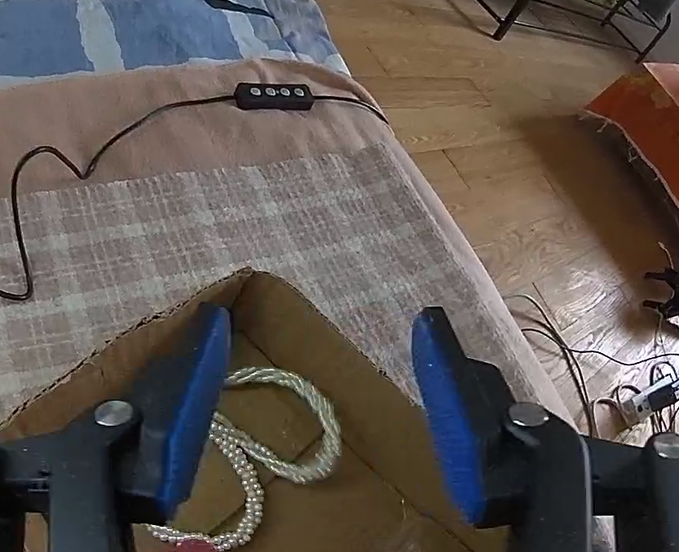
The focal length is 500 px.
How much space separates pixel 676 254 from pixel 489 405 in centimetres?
156.6

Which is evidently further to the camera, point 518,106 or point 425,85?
point 518,106

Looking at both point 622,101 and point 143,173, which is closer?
point 143,173

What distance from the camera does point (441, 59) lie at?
49.65 inches

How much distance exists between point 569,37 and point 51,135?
2229mm

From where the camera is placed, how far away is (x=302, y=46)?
0.49m

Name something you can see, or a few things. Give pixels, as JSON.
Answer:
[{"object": "necklace", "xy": [284, 434]}]

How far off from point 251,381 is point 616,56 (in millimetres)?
2648

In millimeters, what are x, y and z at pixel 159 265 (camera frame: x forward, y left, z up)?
(293, 109, 4)

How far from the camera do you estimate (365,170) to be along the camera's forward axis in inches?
15.72

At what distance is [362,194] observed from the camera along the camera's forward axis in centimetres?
38.7

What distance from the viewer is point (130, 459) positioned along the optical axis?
0.236 feet

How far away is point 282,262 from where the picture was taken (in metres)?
0.33

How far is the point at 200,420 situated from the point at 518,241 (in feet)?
3.25

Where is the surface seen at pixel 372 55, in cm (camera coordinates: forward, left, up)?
(113.0, -8.3, 52.9)

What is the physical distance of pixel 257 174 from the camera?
35.7 cm

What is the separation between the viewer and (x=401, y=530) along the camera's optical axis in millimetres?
264

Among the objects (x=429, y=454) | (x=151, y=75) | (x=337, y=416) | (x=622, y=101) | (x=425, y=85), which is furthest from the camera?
(x=622, y=101)
